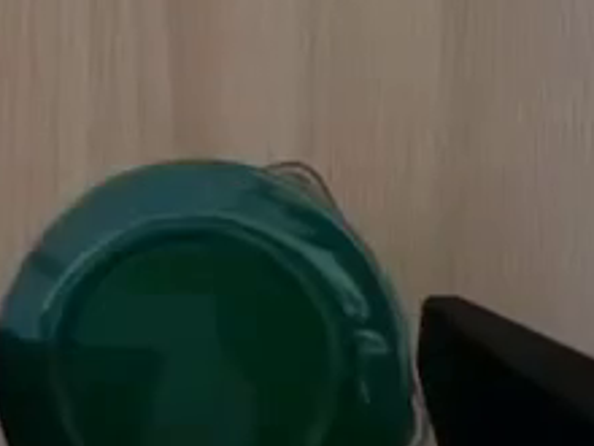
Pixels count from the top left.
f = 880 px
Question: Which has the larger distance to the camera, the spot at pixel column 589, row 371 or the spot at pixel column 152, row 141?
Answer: The spot at pixel column 152, row 141

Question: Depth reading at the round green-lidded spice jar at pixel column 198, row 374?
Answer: Roughly 98 millimeters

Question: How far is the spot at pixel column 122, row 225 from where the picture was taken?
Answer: Roughly 97 millimeters

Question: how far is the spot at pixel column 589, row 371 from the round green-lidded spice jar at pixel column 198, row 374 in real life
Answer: Roughly 39 millimeters

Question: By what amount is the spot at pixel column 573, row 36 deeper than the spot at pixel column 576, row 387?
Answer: Roughly 261 millimeters

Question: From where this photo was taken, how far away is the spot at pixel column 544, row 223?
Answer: Roughly 340 millimeters

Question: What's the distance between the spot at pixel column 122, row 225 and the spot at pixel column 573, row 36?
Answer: Roughly 285 millimeters

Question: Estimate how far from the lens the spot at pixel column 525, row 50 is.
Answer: Roughly 346 millimeters

